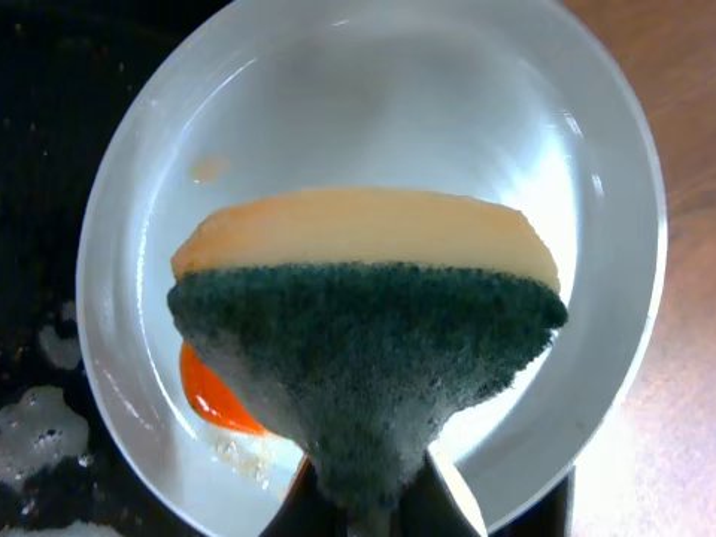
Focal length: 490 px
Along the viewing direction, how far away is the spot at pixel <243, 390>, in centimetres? 7.3 cm.
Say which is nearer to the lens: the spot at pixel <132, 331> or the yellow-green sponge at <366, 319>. The yellow-green sponge at <366, 319>.
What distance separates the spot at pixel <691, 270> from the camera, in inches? 10.6 in.
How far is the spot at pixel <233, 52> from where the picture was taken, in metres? 0.139 m.
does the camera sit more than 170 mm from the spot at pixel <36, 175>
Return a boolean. False
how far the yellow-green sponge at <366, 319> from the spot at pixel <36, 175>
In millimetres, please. 115 mm.
